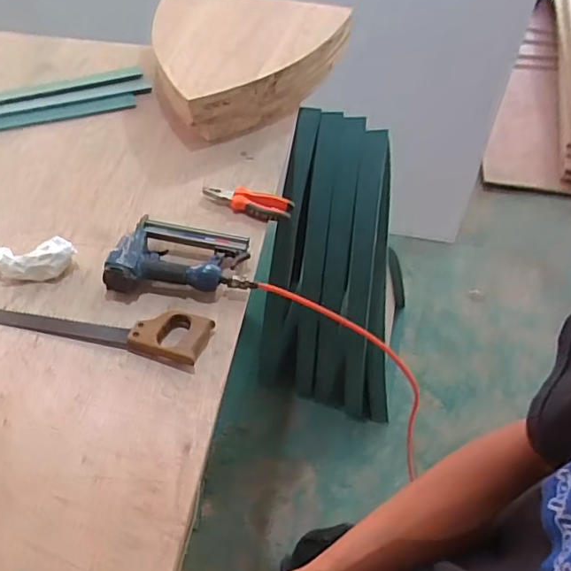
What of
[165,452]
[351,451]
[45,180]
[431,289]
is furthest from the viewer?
[431,289]

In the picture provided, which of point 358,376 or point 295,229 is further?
point 358,376

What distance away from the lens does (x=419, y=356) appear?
1.830m

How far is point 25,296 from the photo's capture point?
2.721ft

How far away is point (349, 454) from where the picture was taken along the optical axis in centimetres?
155.0

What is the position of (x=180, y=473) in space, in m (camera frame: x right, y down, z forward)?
(-0.144, 0.258, 0.663)

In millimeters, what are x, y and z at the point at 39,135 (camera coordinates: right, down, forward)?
(-537, -324, 1083)

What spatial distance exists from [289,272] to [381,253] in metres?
0.273

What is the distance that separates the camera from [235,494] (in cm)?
142.2

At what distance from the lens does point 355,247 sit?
159.6 cm

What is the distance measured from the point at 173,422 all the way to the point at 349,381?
1034mm

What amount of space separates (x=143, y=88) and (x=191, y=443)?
0.928m

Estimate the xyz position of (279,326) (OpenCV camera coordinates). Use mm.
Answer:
(-32, 133, 1613)

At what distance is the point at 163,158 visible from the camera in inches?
44.28

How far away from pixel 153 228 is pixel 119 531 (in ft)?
1.747

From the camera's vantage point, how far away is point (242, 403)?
1.581m

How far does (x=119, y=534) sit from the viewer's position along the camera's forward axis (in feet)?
1.933

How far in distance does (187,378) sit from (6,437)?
283 millimetres

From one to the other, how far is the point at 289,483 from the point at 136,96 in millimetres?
1118

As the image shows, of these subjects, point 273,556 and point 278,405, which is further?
point 278,405

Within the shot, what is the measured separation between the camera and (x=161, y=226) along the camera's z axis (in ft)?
3.040

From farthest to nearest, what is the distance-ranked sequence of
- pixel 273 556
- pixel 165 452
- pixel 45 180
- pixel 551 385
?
pixel 273 556
pixel 45 180
pixel 165 452
pixel 551 385

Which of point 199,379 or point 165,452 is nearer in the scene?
point 165,452
